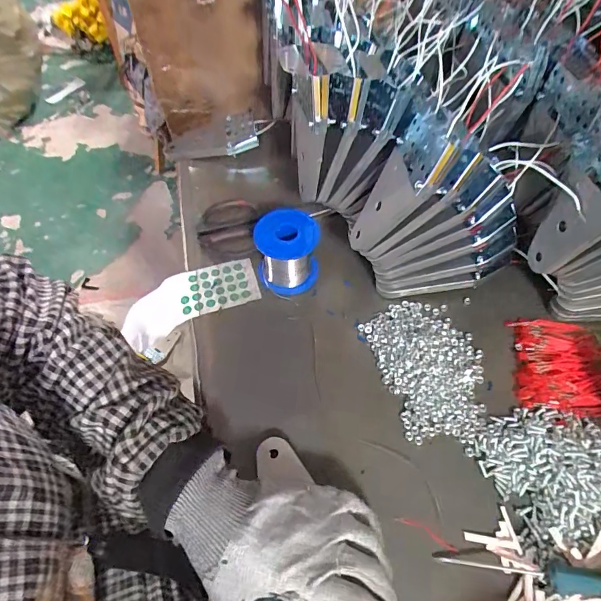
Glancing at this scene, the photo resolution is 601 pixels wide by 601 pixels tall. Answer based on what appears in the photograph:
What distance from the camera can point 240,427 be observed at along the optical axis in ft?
1.244

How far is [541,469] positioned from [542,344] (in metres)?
0.125

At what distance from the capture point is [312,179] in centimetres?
40.8

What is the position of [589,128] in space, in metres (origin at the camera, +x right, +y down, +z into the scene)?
(0.217, -0.129, 0.315)

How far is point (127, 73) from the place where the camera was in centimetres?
146.8

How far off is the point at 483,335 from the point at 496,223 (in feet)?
0.385

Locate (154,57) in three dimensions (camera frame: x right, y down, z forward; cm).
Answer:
(-19.0, -31.6, 54.7)

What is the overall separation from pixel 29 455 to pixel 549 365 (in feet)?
1.386

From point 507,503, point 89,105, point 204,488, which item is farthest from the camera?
point 89,105

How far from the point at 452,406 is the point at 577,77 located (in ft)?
0.927

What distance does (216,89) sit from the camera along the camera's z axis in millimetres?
602

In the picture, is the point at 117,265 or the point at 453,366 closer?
the point at 453,366

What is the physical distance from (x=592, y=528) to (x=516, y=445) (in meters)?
0.073

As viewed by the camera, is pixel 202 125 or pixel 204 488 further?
pixel 202 125

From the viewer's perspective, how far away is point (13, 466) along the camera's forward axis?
9.13 inches

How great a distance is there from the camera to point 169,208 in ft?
5.910

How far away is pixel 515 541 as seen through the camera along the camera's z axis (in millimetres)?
323

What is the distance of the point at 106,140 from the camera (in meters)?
2.215

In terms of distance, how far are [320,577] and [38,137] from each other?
2.742m

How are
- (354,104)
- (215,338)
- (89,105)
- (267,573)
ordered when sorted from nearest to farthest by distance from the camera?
(267,573)
(354,104)
(215,338)
(89,105)

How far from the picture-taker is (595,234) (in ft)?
1.032

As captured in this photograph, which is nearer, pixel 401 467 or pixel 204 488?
pixel 204 488

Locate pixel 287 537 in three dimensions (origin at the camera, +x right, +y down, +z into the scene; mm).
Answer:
(-8, 152, 271)
